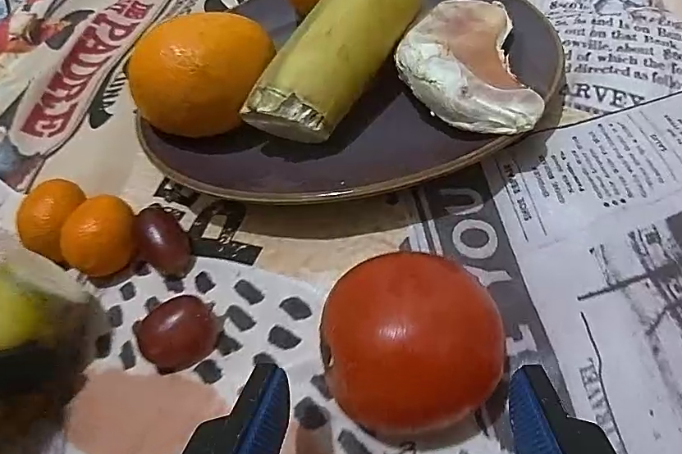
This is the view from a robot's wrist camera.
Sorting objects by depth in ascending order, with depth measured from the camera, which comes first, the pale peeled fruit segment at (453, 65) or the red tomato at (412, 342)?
the red tomato
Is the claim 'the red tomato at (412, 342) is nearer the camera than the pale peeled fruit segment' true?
yes
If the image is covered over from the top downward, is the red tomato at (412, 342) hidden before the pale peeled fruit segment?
no
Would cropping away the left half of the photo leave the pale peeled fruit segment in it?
yes
